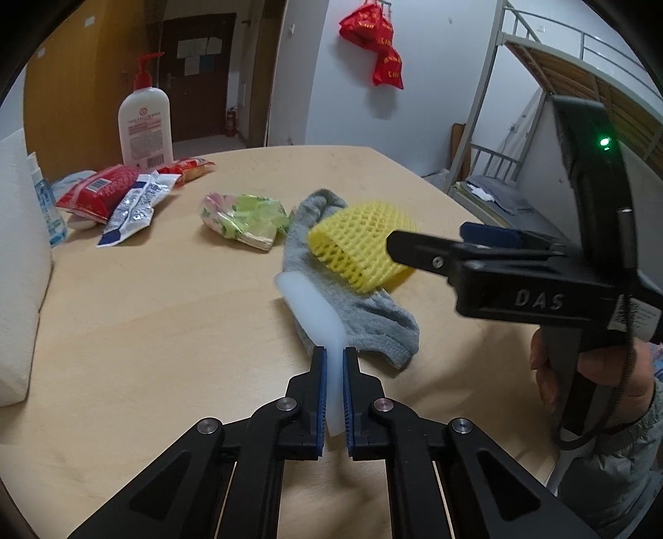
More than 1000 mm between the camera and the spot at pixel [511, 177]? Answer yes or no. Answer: yes
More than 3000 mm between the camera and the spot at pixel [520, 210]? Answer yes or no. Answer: no
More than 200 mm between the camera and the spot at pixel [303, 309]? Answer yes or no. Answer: no
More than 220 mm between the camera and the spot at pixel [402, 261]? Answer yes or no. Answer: no
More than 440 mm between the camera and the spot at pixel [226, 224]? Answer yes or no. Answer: no
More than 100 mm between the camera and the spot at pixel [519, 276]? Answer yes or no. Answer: no
